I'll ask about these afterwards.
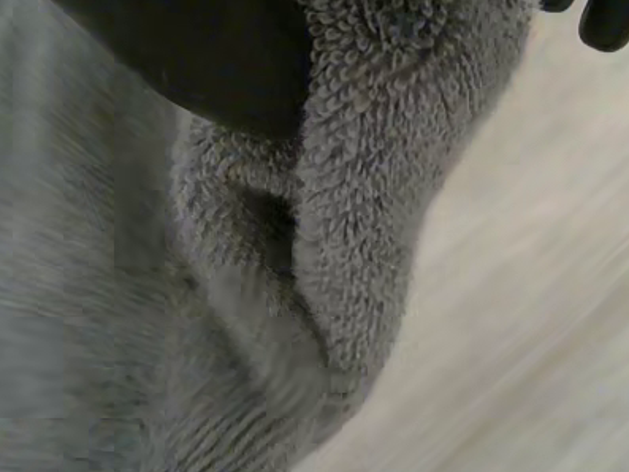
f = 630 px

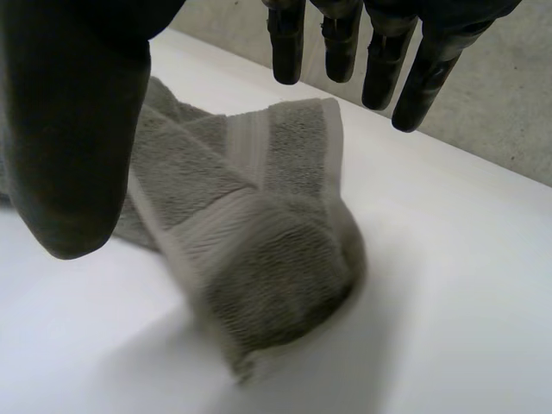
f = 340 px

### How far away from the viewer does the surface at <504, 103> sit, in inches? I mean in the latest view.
Roughly 20.5 in.

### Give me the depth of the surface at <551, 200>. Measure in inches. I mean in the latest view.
Roughly 18.8 in.

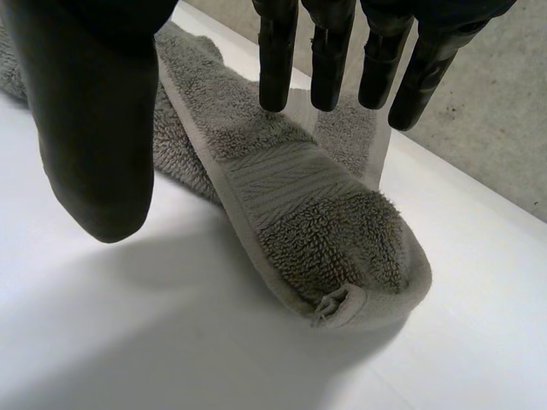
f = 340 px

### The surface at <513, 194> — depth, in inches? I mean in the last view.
Roughly 21.2 in.

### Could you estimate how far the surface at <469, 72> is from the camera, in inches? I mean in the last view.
Roughly 21.5 in.

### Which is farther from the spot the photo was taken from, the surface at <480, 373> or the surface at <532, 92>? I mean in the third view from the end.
The surface at <532, 92>.

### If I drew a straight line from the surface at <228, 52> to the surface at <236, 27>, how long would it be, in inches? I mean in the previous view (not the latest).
Roughly 2.2 in.

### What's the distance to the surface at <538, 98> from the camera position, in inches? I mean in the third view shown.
Roughly 19.7 in.

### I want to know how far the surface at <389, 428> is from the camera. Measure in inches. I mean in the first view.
Roughly 23.8 in.

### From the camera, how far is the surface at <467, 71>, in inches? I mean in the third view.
Roughly 21.5 in.

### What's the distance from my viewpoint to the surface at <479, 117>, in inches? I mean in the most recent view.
Roughly 21.6 in.

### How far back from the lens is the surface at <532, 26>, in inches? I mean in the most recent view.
Roughly 19.3 in.

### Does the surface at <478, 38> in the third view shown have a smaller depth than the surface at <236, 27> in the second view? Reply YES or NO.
YES.

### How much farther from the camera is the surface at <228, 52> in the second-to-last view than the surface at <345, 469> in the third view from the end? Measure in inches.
6.6 in.

